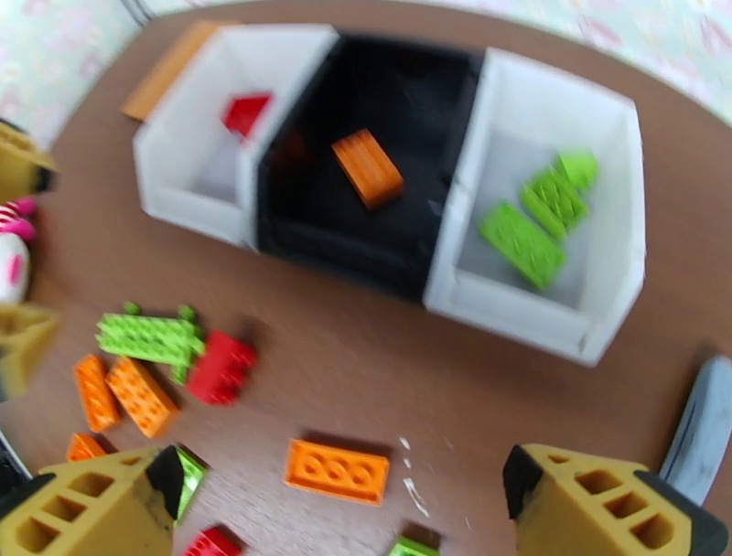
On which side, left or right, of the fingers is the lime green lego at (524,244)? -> Going by the photo, right.
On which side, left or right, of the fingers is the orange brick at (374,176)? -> Going by the photo, right.
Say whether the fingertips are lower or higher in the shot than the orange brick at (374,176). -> The fingertips are lower in the shot.
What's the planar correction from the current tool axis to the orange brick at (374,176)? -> Move 1.3 cm to the right and 2.8 cm up.
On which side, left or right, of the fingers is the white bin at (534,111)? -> Going by the photo, right.
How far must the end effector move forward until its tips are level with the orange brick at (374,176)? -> Roughly 21.7 cm ahead of the tips.
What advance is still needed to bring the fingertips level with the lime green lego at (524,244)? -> Still 17.1 cm.
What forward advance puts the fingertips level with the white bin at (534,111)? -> Roughly 22.0 cm ahead of the tips.
